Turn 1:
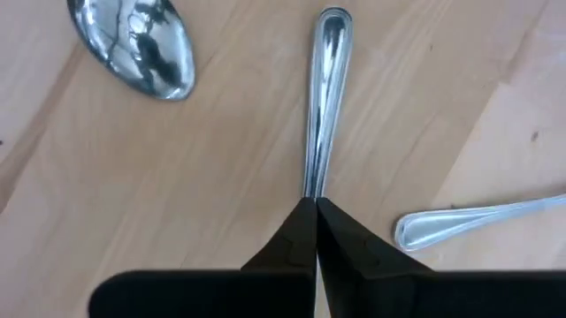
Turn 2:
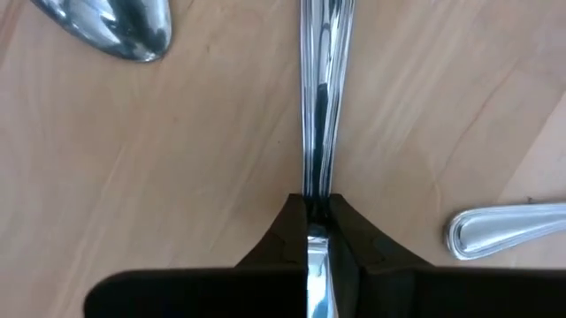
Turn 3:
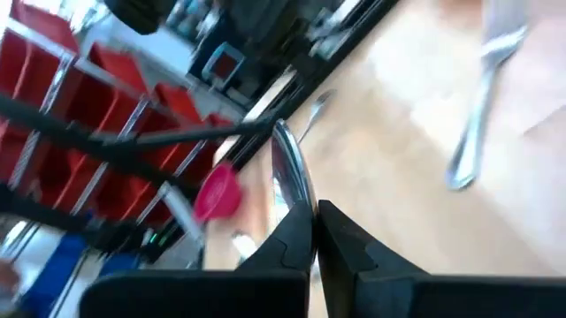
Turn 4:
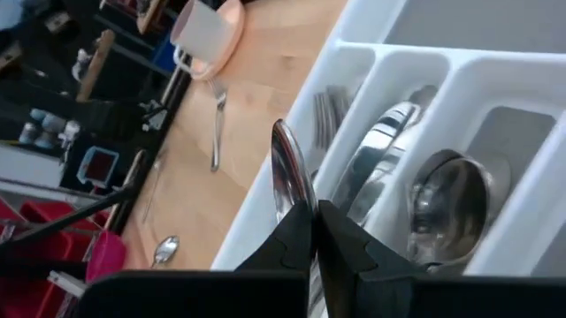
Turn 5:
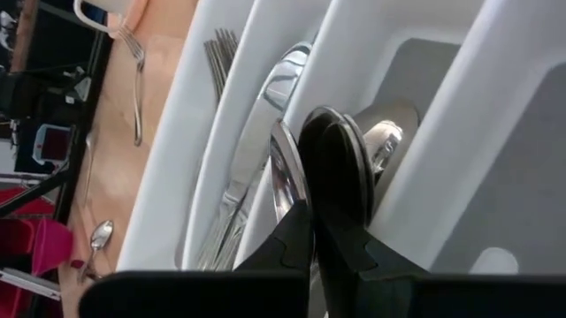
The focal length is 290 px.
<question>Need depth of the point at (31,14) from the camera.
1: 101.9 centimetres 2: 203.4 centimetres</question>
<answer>2</answer>
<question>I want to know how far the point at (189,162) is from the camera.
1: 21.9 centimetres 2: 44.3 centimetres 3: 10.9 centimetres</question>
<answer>1</answer>
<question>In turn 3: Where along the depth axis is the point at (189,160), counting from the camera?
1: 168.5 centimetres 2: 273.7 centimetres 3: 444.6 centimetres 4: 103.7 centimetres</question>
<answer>1</answer>
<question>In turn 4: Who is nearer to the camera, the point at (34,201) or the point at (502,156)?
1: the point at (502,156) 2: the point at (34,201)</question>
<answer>1</answer>
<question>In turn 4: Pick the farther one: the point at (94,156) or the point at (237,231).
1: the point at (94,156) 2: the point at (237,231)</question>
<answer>1</answer>
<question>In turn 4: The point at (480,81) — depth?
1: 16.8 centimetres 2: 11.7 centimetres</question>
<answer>1</answer>
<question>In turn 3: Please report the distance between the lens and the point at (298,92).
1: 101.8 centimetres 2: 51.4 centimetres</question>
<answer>2</answer>
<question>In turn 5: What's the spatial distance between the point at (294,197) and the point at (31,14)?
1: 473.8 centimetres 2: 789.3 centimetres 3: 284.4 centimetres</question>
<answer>3</answer>
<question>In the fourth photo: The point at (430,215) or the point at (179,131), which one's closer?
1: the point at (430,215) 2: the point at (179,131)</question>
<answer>1</answer>
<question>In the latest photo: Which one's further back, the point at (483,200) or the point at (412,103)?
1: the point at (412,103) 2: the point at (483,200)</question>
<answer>1</answer>
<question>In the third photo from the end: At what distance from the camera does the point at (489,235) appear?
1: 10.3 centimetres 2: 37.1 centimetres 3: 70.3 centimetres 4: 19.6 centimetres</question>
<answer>4</answer>
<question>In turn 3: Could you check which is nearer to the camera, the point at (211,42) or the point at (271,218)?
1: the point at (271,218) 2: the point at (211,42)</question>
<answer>1</answer>
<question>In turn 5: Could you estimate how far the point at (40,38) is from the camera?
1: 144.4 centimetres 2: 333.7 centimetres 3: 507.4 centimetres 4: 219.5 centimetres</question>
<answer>4</answer>
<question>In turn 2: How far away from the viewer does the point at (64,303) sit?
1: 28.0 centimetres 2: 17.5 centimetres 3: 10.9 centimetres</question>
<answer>3</answer>
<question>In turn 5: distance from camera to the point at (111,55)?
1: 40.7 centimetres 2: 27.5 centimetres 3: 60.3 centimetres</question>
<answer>3</answer>
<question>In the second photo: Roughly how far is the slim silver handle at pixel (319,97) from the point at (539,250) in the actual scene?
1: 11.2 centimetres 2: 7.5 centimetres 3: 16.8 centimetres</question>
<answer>1</answer>
